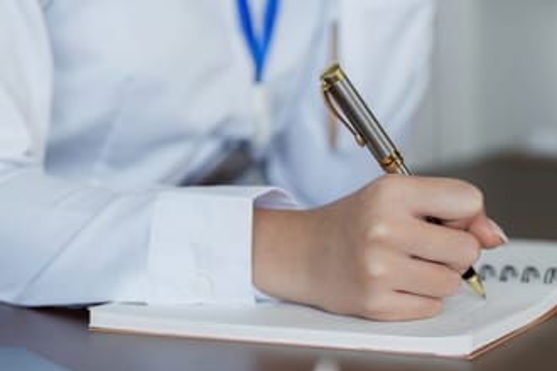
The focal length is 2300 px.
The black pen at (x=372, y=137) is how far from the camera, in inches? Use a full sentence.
From where the picture was taken, the black pen at (x=372, y=137) is about 43.0 inches away.
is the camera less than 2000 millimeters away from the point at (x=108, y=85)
Yes.
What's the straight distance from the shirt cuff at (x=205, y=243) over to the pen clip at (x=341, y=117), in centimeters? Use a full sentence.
The real-world distance between the shirt cuff at (x=205, y=243) and the pen clip at (x=341, y=117) is approximately 9.2 centimeters.
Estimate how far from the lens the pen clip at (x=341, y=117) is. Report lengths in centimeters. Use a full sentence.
The camera sees the pen clip at (x=341, y=117) at a depth of 110.7 centimeters.
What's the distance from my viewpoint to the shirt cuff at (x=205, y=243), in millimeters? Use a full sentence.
The shirt cuff at (x=205, y=243) appears at a camera distance of 1080 millimeters.
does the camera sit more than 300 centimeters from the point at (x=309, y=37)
No.
